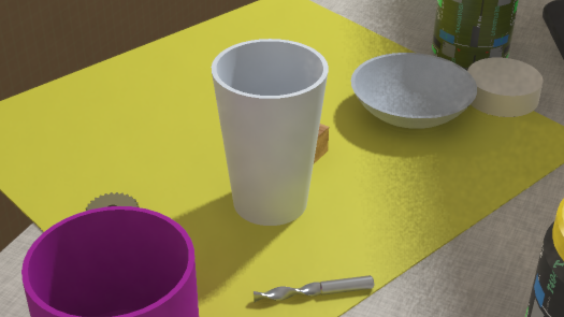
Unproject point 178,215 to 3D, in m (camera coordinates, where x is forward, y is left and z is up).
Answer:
(0.608, 0.069, -0.038)

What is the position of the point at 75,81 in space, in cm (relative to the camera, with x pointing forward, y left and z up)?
(74.6, 16.9, 6.3)

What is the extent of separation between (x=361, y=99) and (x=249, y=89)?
0.376 ft

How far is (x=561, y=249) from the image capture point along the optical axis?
40.7 cm

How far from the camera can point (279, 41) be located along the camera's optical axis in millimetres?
584

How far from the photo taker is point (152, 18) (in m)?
1.358

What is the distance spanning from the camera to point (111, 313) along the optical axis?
529 millimetres

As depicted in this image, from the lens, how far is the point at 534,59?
30.78 inches

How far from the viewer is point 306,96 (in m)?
0.537

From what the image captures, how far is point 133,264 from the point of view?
511 mm

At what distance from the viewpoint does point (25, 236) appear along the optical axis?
59.2 cm
